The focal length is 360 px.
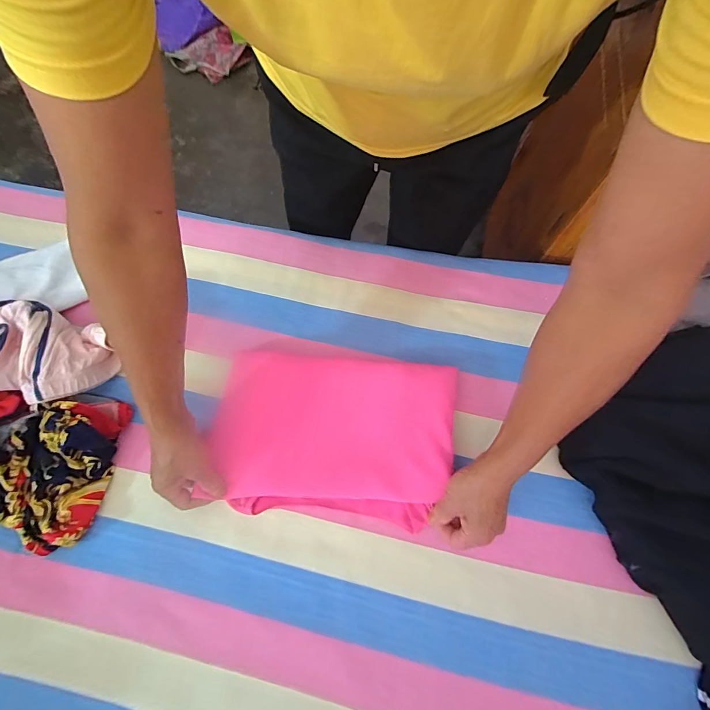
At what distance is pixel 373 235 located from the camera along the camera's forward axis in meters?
1.192

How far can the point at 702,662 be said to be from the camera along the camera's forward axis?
14.69 inches

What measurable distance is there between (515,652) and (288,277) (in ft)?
1.801

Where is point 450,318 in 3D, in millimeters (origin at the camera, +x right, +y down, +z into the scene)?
(144, -55, 536)

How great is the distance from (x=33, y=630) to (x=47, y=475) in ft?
0.569

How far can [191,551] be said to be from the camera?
42.7cm

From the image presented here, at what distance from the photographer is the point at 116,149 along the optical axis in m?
0.221

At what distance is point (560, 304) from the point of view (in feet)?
0.960

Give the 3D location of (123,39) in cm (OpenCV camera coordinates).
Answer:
(-12.4, -17.0, 18.7)

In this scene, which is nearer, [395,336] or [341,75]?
[341,75]

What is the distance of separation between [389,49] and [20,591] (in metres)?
0.630

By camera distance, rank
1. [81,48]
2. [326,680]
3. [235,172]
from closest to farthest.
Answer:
1. [81,48]
2. [326,680]
3. [235,172]

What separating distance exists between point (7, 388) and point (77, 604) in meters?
0.266

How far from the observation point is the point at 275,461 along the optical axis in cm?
43.7

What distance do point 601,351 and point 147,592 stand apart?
541 millimetres

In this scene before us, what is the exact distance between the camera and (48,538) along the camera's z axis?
0.388 m

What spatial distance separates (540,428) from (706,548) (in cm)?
24.6

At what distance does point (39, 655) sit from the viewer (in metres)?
0.389

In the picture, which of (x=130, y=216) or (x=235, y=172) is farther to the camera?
(x=235, y=172)

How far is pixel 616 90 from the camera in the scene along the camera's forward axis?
0.454 meters

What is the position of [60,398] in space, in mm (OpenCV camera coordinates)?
(-359, 52, 429)

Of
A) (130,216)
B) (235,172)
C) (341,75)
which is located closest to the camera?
(341,75)

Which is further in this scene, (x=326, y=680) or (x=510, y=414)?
(x=326, y=680)
